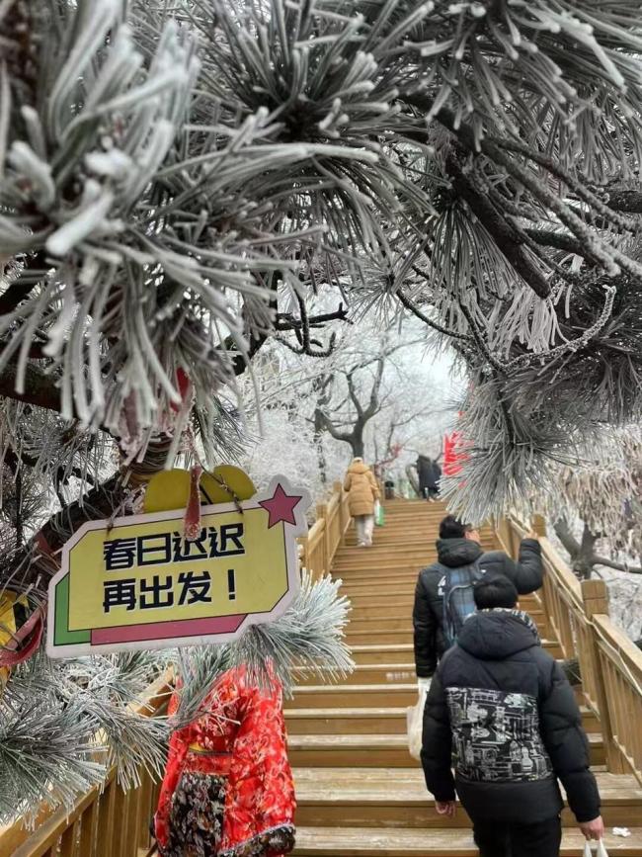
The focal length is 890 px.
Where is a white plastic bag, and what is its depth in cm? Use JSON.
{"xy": [416, 723], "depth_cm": 371.3}
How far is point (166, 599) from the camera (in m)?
1.926
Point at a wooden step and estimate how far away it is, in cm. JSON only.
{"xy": [372, 750], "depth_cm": 473.7}
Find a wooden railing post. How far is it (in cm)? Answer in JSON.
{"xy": [594, 667], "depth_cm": 471.1}
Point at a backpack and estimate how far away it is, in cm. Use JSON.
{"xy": [458, 599], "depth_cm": 404.8}
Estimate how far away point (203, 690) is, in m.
2.781
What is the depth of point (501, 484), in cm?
261.2
